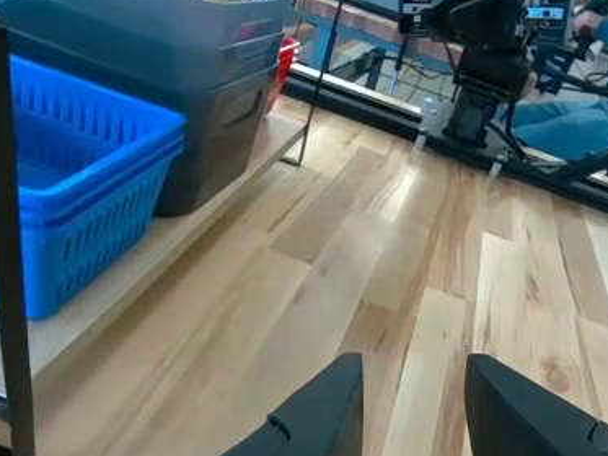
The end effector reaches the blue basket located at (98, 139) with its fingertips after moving 15.5 centimeters to the left, 3.5 centimeters up and 18.6 centimeters forward.
